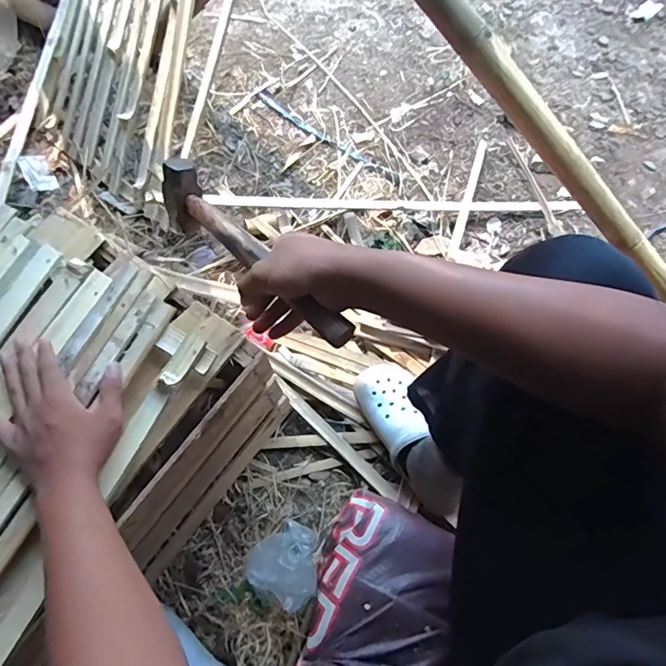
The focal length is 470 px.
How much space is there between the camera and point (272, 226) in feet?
3.117

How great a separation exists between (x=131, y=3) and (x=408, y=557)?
3.540 ft

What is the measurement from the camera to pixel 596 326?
1.033 feet

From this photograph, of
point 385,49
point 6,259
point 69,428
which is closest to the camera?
point 69,428

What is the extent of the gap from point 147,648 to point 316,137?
104.8cm

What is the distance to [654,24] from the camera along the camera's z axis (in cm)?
123.8

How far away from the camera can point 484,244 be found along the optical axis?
1.036 m

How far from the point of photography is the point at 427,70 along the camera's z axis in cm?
119.6

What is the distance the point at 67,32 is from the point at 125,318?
84.1 cm

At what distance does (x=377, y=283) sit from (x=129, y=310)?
1.068 feet

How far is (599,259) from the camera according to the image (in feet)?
1.370

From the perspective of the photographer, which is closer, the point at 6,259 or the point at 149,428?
the point at 149,428

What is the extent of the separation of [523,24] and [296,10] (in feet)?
2.028

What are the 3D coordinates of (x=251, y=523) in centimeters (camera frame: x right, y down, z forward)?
(-14.2, 32.8, 81.0)

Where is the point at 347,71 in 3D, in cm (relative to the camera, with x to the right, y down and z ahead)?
(3.8, -68.3, 120.3)

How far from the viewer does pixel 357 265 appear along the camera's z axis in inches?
14.73

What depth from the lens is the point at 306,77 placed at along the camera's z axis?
117.4 centimetres

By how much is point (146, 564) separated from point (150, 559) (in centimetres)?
1.0

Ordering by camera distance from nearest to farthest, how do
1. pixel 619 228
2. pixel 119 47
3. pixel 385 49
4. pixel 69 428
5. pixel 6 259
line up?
pixel 69 428
pixel 6 259
pixel 619 228
pixel 119 47
pixel 385 49

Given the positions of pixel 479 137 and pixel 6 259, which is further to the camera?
pixel 479 137

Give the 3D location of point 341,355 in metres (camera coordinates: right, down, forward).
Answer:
(0.015, 0.043, 0.903)

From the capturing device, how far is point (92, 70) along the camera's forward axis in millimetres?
982

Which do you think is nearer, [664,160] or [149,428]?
[149,428]
